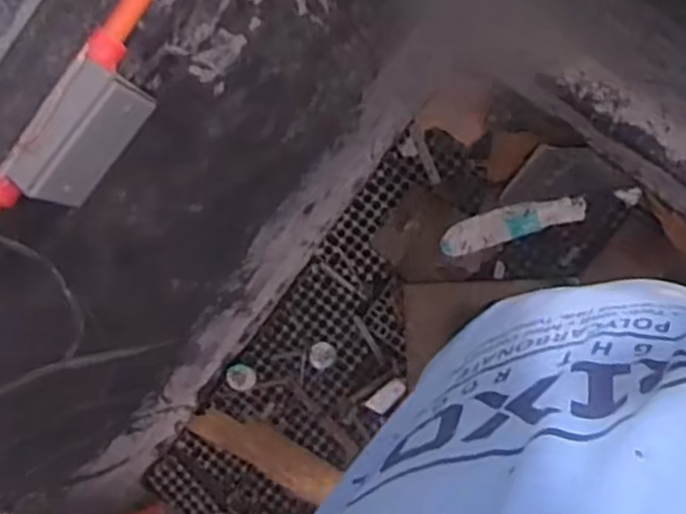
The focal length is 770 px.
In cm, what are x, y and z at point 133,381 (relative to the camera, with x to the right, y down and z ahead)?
(-33.2, 20.0, 125.1)

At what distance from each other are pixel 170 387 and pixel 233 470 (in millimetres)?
293

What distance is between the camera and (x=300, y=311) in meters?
1.648

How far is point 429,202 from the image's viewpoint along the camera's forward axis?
1.584 metres

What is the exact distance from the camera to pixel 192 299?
1.237 metres

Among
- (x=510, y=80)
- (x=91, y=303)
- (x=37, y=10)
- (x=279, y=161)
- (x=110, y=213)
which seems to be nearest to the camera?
(x=37, y=10)

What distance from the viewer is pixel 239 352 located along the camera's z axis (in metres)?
1.645

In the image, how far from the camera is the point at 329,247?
5.355 feet

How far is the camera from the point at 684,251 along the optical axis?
1.456 m

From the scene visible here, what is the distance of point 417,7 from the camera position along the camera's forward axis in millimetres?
1213

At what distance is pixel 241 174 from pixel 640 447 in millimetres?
885

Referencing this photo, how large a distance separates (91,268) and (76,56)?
0.355 m

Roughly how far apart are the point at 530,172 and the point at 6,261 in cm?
102.3

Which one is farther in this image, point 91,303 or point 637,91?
point 637,91

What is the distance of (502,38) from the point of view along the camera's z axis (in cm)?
130.8

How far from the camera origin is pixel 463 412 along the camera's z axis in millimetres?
354

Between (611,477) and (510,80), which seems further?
(510,80)

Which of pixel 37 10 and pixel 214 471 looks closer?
pixel 37 10

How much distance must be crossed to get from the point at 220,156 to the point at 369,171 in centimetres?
62.1

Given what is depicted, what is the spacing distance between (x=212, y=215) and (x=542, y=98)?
0.634 meters

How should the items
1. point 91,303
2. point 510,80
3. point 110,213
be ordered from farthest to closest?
1. point 510,80
2. point 91,303
3. point 110,213

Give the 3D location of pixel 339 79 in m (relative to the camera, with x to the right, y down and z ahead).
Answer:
(-0.003, -0.263, 1.162)

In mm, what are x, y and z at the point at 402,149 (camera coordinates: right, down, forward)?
(126, -222, 1601)
